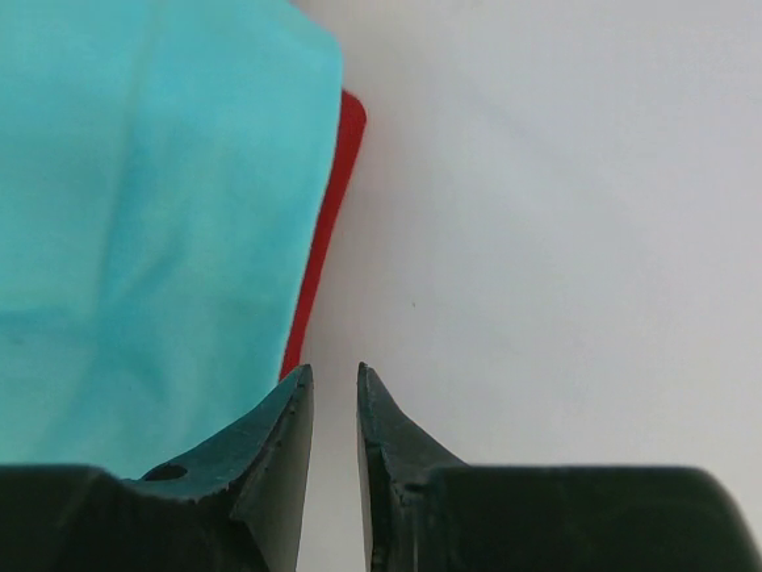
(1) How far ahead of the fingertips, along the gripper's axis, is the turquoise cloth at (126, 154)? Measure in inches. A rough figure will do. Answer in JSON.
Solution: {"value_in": 3}
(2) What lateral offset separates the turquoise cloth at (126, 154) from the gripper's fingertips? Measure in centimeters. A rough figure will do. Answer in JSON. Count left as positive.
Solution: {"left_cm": 7}
